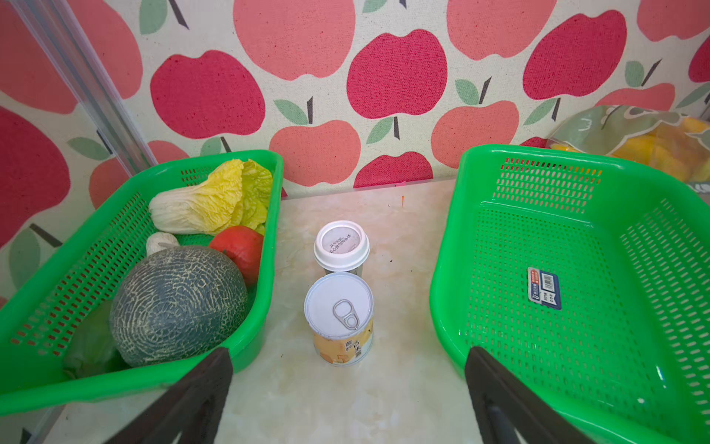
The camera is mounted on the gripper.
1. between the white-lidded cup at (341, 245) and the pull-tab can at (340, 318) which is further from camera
the white-lidded cup
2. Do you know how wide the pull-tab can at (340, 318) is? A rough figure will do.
approx. 7 cm
